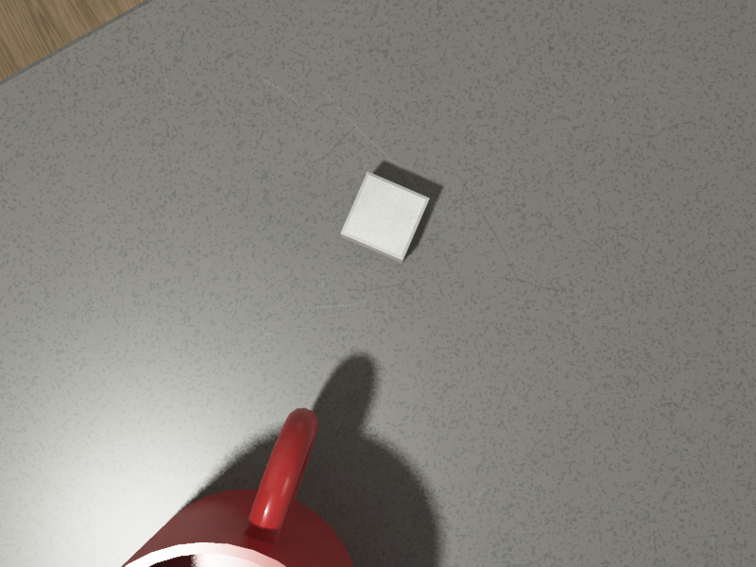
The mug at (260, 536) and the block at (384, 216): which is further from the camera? I think the block.
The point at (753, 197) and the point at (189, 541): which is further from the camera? I think the point at (753, 197).
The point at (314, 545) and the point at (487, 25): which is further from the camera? I think the point at (487, 25).
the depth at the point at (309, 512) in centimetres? It's about 45.1 centimeters away.
